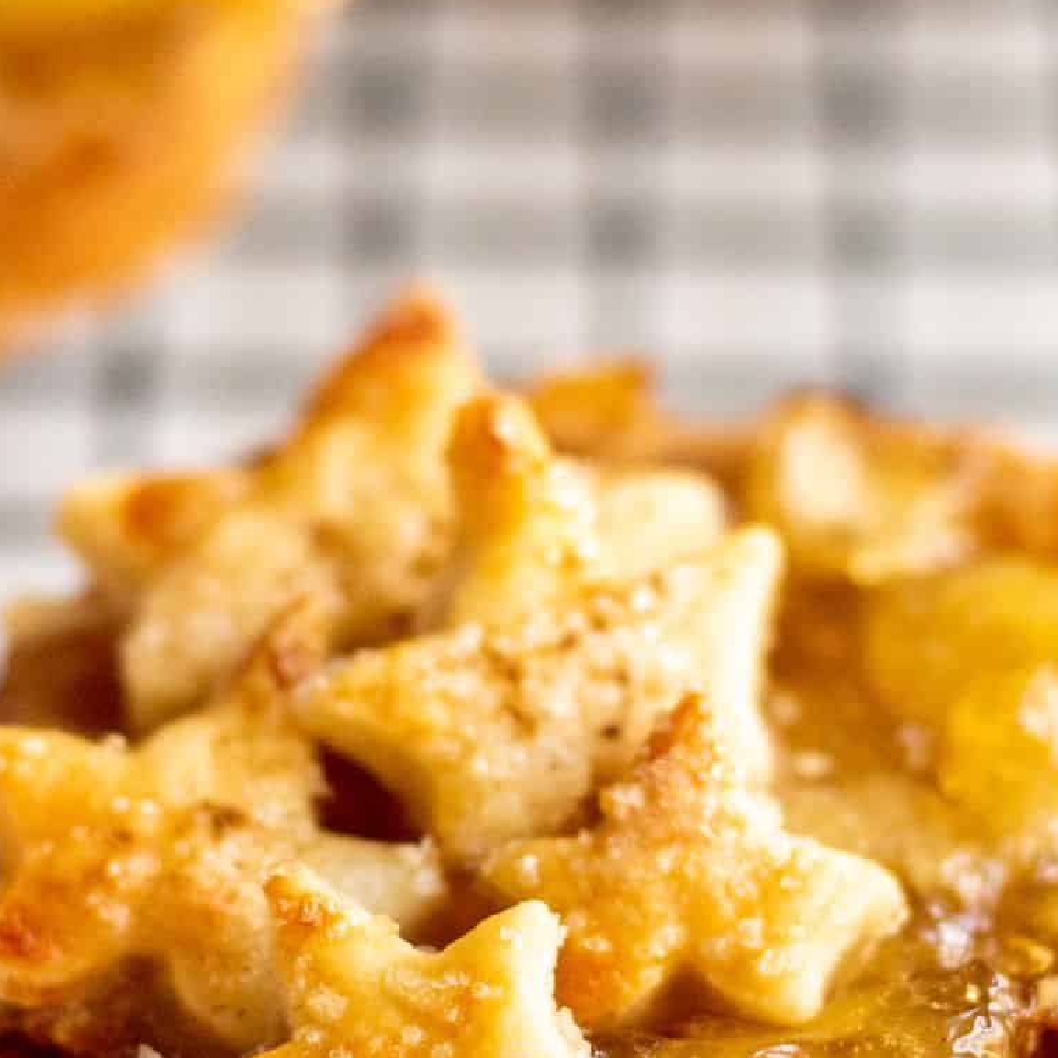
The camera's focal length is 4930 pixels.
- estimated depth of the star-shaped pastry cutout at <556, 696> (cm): 27.3
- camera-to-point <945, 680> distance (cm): 28.2
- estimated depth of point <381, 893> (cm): 26.9
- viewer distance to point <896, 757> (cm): 28.1
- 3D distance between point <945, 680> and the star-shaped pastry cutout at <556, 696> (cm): 2.4
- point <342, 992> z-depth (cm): 26.1
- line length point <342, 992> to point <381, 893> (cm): 0.9
